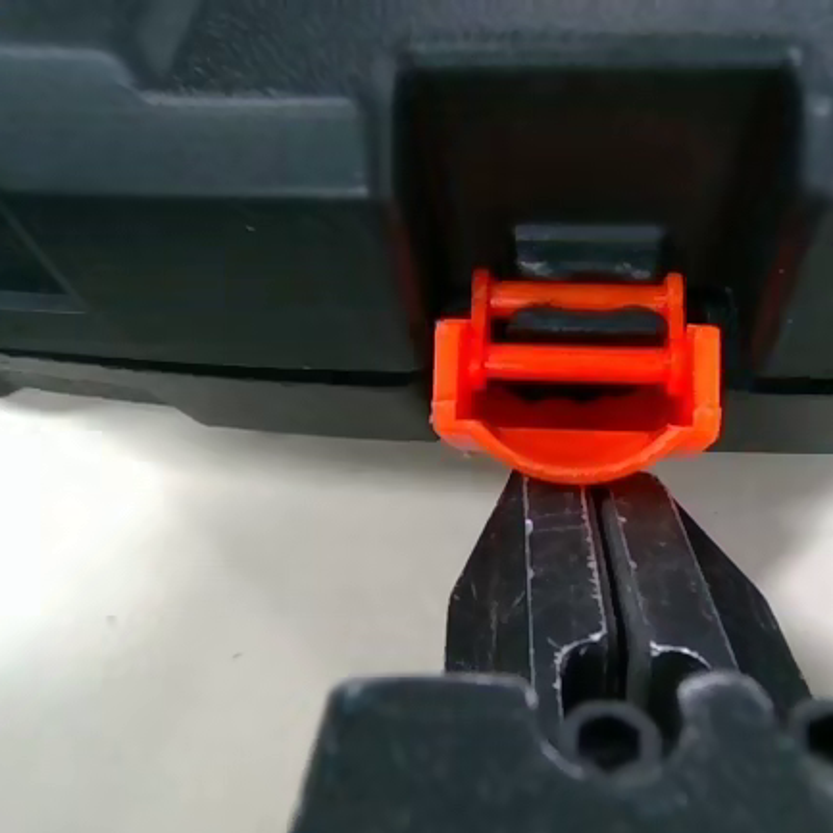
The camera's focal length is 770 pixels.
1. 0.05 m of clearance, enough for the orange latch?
yes
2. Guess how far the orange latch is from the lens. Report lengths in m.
about 0.076 m
